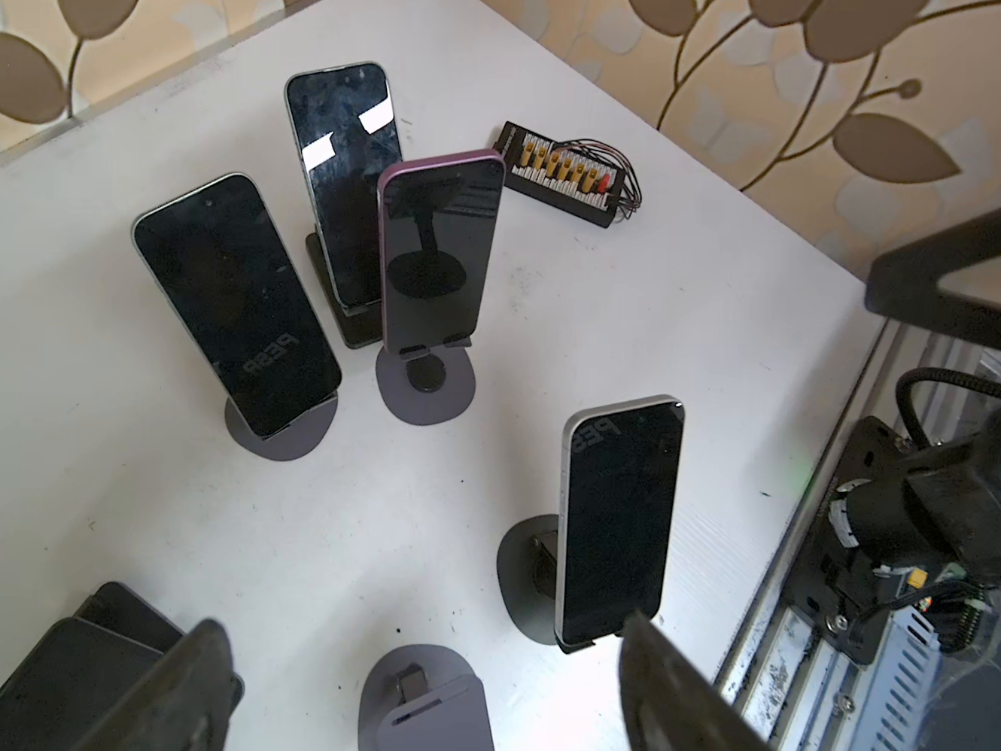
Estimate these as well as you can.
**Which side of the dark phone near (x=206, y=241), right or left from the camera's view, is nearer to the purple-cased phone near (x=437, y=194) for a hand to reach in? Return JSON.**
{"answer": "right"}

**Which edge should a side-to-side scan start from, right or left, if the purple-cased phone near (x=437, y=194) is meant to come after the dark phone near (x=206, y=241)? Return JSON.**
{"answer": "left"}

